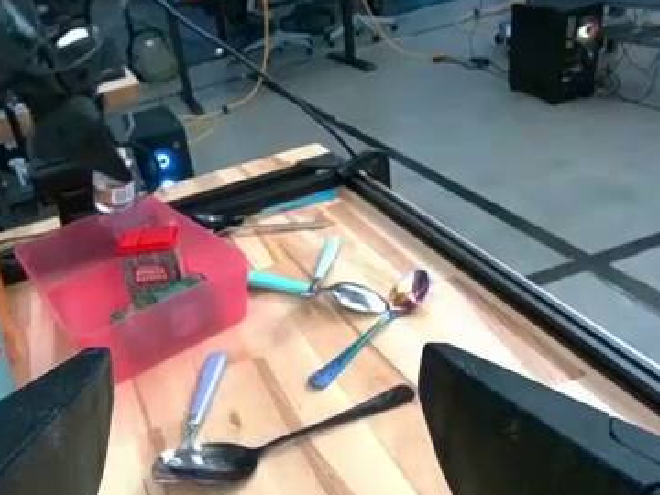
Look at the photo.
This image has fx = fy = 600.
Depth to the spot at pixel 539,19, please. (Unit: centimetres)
352cm
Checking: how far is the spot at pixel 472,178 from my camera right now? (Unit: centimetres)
287cm
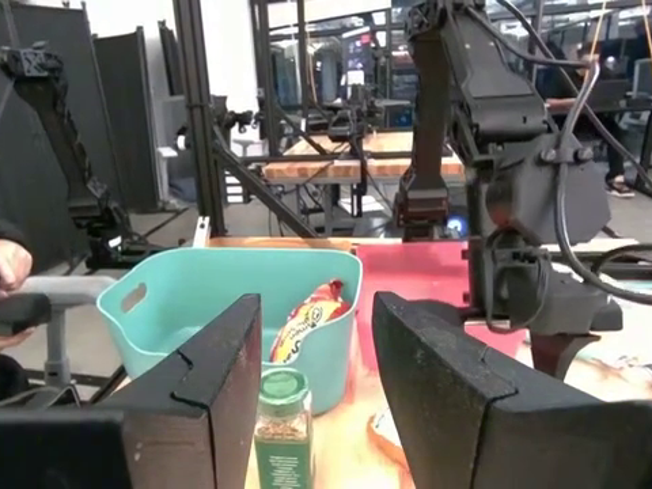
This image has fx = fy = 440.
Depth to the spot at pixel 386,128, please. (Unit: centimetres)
243cm
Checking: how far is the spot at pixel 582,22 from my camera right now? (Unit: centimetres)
405cm
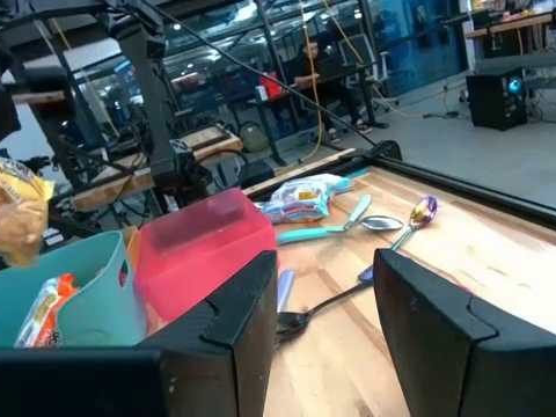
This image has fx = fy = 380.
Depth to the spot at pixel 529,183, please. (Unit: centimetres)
226cm
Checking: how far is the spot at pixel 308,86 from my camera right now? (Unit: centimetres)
458cm
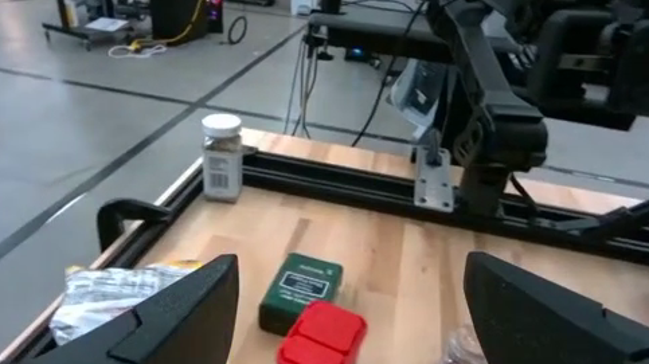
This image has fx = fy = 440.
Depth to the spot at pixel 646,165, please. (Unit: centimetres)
292cm
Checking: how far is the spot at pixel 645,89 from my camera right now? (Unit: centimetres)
29cm
